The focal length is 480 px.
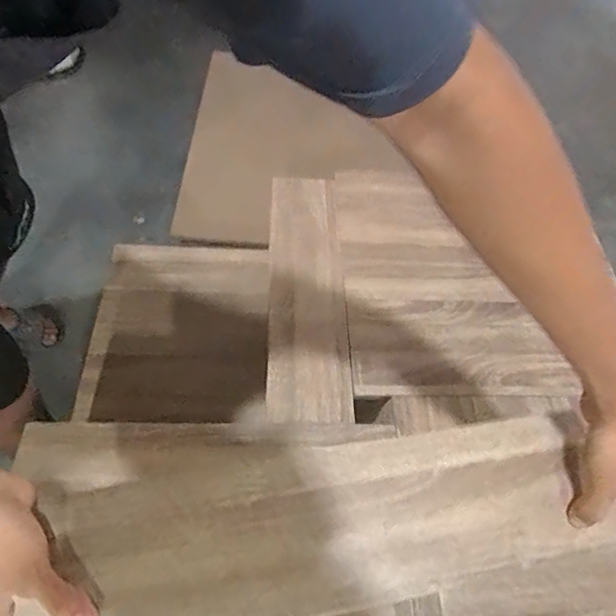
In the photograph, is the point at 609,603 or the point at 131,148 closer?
the point at 609,603

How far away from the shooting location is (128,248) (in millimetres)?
1205

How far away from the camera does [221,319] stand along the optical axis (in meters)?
1.11

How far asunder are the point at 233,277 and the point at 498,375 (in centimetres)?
66.3

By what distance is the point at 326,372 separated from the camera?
0.79 metres

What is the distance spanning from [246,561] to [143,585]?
87 millimetres

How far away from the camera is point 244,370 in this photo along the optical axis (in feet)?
3.33

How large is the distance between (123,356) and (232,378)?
260 mm

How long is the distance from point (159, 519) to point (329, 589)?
165mm

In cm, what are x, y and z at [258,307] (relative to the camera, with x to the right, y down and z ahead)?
(-11.6, -0.2, 113.3)

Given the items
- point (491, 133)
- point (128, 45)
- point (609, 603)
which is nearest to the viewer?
point (491, 133)

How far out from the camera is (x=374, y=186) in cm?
101.4

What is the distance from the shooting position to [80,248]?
1.77 meters

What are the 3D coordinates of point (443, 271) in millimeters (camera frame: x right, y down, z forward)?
(259, -70, 927)

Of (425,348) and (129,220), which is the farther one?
(129,220)

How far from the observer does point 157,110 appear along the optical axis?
2050 millimetres

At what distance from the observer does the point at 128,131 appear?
202.7cm

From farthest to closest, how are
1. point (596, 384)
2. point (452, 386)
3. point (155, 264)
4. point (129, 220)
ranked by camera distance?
point (129, 220)
point (155, 264)
point (452, 386)
point (596, 384)

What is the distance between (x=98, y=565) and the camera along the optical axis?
0.42 m

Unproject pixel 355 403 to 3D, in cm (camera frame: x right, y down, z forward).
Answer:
(7.7, 15.3, 77.4)

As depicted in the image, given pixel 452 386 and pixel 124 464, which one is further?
pixel 452 386

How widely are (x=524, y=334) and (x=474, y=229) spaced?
1.856 feet

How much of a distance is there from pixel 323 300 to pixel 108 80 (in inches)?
68.55
